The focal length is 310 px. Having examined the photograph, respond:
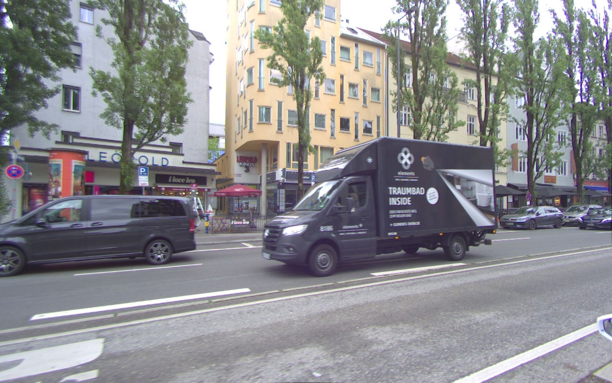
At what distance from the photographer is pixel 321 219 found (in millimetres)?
6972

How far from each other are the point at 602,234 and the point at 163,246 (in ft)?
62.0

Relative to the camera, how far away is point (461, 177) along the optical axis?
8.90 meters

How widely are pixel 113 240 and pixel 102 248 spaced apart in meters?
0.30

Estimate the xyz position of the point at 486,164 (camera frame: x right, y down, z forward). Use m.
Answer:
(5.38, -0.86, 9.46)

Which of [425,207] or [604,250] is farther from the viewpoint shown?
[604,250]

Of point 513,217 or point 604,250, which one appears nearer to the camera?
point 604,250

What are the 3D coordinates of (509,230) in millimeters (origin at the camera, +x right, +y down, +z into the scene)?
(11354, 1970, 17672)

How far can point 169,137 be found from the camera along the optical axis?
27.6 m

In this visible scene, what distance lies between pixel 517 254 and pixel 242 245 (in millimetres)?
9019

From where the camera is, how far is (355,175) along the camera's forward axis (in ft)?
25.3

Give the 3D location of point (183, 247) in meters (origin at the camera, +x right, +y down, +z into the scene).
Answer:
(-3.61, 1.49, 9.11)

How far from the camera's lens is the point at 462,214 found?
887 cm

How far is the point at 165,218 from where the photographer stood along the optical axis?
8736 mm

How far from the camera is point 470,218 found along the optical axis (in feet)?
29.5

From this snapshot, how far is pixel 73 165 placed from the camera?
14.5 m

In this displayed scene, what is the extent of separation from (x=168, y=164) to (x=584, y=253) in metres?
25.2

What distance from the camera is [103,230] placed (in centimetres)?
808

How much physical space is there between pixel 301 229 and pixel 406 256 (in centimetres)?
373

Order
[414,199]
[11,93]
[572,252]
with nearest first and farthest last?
[414,199], [572,252], [11,93]

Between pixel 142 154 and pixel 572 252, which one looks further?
pixel 142 154

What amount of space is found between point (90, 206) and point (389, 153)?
8.08 m

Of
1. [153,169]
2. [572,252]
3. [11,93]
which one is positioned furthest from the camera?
[153,169]
